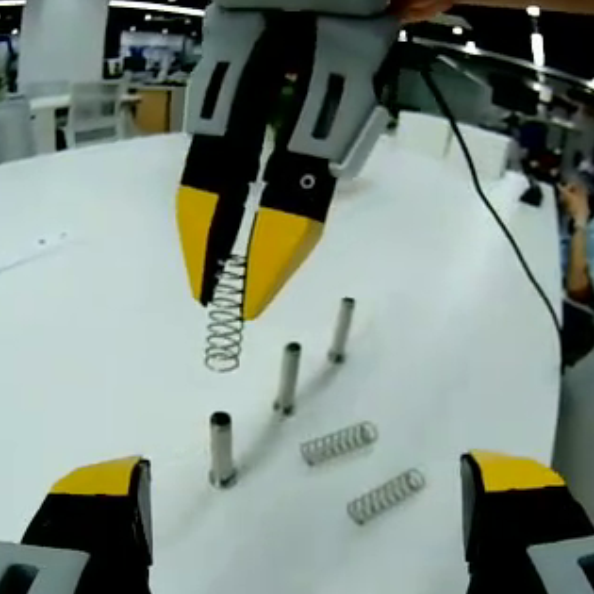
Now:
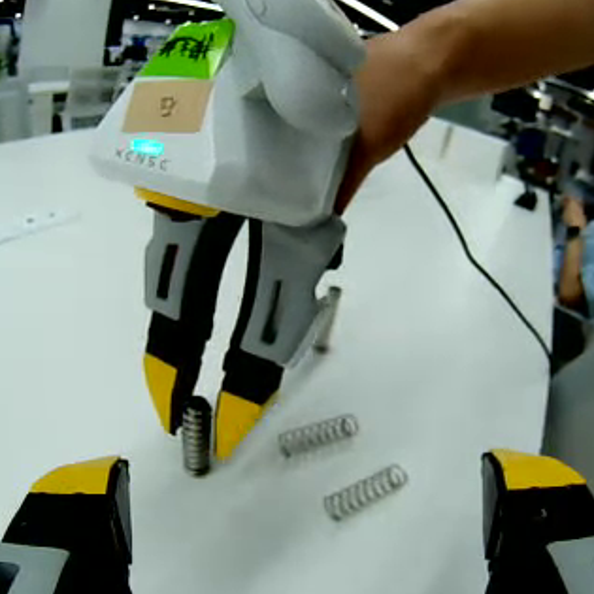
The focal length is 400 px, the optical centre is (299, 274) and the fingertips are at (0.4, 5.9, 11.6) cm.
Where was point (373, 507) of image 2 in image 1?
[394, 510]
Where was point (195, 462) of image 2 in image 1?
[218, 474]
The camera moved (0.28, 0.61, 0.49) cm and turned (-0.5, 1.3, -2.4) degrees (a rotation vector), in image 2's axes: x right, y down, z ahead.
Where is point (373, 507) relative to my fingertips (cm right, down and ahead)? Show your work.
Same point in image 1: (394, 510)
Lens distortion: too large to triangulate
Estimated depth ~ 21.0 cm
Right of the camera ~ 4.5 cm
Down from the camera ~ 14.1 cm
From the fingertips = (right, down, depth) - fingertips = (4.5, 14.1, 21.0) - (0.4, 5.9, 11.6) = (4.1, 8.2, 9.4) cm
Between the fingers? no
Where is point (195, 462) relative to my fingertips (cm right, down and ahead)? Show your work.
Same point in image 1: (218, 474)
Lens distortion: too large to triangulate
Estimated depth ~ 20.5 cm
Right of the camera ~ -5.9 cm
Down from the camera ~ 10.8 cm
From the fingertips = (right, down, depth) - fingertips = (-5.9, 10.8, 20.5) - (0.4, 5.9, 11.6) = (-6.3, 4.9, 8.9) cm
Between the fingers? no
